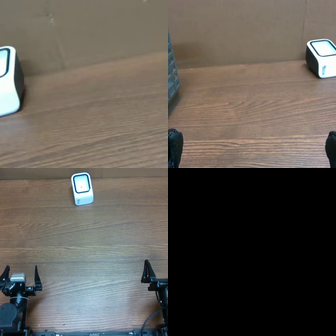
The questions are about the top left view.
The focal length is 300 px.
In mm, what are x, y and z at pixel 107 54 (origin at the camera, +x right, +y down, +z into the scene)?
(52, -65, 642)

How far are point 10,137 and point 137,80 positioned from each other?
23.4cm

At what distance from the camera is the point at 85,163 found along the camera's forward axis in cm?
38.6

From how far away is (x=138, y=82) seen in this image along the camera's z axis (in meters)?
0.528

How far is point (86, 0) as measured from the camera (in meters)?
0.591

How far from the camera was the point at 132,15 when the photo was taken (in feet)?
1.944

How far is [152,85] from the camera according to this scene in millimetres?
509

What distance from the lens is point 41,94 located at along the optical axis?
59.1cm

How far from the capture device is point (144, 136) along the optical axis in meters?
0.398

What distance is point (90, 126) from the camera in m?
0.452

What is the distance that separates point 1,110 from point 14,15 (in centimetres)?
20.6

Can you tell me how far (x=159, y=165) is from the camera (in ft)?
1.138

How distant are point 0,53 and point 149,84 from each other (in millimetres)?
293

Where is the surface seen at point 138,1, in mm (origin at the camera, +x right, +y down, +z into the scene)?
(109, -163, 577)

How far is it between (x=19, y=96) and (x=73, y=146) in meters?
0.177

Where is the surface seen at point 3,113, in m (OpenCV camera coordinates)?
(-0.142, 0.052, 0.550)

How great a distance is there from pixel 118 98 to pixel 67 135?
0.360 ft

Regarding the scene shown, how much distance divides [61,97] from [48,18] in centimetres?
17.6
